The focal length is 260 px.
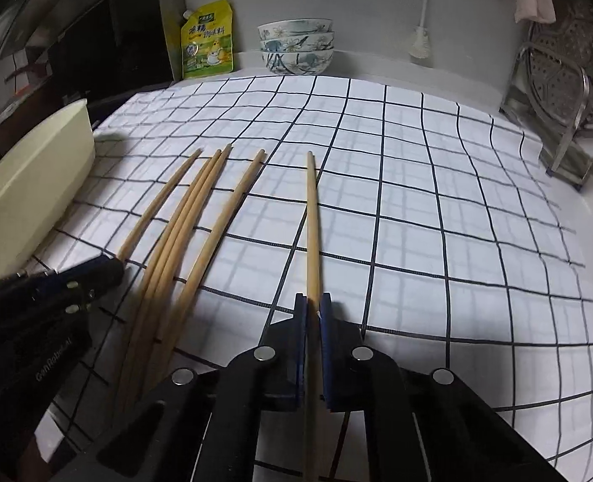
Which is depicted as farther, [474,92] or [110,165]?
[474,92]

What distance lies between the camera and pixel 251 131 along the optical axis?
0.25 metres

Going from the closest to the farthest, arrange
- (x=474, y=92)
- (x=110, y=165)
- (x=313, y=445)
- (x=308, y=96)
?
(x=313, y=445)
(x=110, y=165)
(x=308, y=96)
(x=474, y=92)

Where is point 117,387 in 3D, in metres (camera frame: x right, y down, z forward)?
(-0.098, 0.078, 0.098)

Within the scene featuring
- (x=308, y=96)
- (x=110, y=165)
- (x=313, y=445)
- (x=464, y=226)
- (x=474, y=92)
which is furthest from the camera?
(x=474, y=92)

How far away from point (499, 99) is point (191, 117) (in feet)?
1.75

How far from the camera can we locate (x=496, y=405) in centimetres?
8.2

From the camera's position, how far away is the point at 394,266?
0.465 ft

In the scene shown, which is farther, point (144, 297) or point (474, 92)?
point (474, 92)

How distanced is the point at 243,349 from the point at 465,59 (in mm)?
536

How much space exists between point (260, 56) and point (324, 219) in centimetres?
44.6

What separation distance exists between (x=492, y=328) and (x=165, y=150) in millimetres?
317

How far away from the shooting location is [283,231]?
0.16m

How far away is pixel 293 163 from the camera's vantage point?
20.6cm

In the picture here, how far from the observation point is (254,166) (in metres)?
0.20

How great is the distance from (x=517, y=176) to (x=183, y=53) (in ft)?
2.08

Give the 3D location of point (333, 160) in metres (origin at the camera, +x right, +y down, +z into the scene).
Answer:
(0.030, -0.068, 0.208)

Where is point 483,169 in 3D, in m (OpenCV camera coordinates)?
(0.185, -0.073, 0.201)

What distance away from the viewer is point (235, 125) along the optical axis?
25.9 centimetres

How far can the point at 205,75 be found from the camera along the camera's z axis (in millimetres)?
437

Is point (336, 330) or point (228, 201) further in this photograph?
point (228, 201)

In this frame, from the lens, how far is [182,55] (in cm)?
41.5

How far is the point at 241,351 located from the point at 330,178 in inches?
5.39
